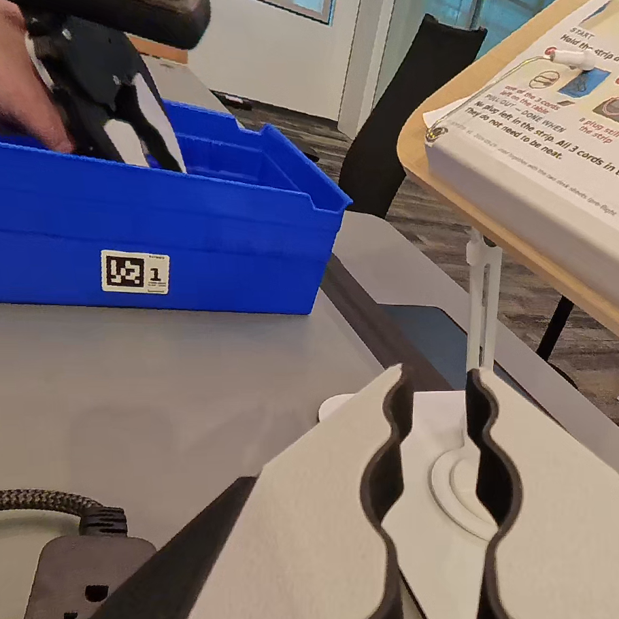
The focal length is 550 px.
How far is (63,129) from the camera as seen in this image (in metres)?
0.447

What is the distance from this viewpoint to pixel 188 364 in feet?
1.280

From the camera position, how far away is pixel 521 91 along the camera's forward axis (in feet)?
1.007

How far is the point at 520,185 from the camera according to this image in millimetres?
225

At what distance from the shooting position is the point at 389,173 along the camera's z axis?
1.176 meters

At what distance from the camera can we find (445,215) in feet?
12.832

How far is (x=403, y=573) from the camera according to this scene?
247mm

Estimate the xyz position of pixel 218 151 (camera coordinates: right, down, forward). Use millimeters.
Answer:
(-72, -140, 601)

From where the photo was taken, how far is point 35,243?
0.401 m

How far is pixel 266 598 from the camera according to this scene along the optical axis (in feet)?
0.230
